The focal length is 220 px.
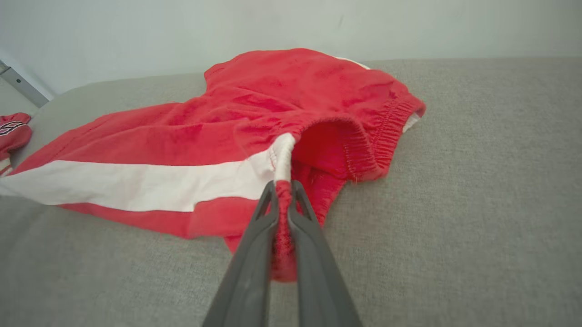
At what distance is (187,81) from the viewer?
321 millimetres

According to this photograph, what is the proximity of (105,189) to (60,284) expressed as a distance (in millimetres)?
77

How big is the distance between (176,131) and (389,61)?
0.829 ft

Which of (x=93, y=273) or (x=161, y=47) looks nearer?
(x=93, y=273)

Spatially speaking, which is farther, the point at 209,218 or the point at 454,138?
the point at 454,138

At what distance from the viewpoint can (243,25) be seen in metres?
0.419

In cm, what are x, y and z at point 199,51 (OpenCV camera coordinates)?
(-19.7, -24.3, 48.7)

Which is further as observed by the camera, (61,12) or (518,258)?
(61,12)

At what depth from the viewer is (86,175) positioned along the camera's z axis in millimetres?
169

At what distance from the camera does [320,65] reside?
0.205 meters

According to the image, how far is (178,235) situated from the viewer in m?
0.156

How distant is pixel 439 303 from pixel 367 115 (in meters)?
0.119

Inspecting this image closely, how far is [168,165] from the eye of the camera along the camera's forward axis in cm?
17.1

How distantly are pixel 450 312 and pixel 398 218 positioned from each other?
5.2cm

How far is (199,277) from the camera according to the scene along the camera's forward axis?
138 millimetres

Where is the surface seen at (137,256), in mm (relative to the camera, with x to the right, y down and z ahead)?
(-106, 66, 154)

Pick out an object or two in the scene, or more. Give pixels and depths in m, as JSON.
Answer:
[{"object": "garment", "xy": [227, 118], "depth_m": 0.188}]

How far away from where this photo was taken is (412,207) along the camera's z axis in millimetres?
139
